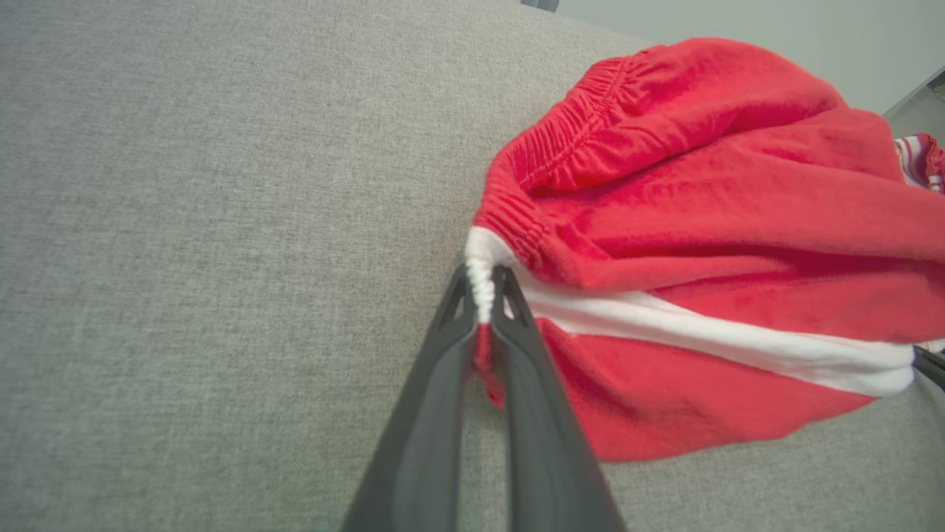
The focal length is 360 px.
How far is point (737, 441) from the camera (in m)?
0.132
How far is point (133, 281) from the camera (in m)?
0.109
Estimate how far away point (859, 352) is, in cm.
14.4
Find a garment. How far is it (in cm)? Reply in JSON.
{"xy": [703, 220], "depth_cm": 13.9}
